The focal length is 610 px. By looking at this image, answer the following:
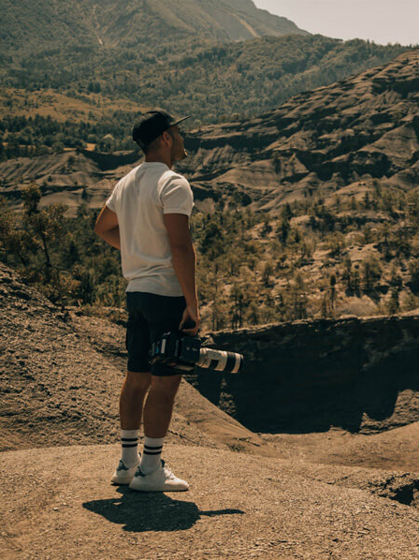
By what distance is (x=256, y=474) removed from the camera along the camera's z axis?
228 inches

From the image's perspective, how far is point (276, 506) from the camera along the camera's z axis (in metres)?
4.65

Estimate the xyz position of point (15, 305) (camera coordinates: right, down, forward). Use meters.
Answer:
(-3.48, 0.46, 10.87)

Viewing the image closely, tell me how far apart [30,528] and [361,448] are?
12048 mm

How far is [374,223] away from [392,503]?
2895 inches

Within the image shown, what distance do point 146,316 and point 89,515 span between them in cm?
144

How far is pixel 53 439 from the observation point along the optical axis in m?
8.11

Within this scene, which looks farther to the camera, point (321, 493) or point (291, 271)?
point (291, 271)

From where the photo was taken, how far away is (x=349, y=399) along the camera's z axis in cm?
2694

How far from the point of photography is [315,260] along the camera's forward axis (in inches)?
2432

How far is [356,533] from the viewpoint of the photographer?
423 cm

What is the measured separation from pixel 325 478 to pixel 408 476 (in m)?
1.11

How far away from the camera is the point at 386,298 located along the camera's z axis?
168 feet

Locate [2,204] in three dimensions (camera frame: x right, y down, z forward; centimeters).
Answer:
(-1102, -400, 3219)

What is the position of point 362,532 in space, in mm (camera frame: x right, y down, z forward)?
(1080, 1779, 4273)

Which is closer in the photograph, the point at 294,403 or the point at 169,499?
the point at 169,499

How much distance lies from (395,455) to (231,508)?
37.2ft

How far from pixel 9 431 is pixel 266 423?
1908cm

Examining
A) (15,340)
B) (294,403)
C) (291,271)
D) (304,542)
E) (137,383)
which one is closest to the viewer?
(304,542)

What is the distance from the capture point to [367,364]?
27.5 m

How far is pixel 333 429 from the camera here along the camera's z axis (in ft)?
82.5

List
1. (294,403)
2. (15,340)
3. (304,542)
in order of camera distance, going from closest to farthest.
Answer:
(304,542) → (15,340) → (294,403)

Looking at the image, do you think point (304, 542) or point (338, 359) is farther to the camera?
point (338, 359)
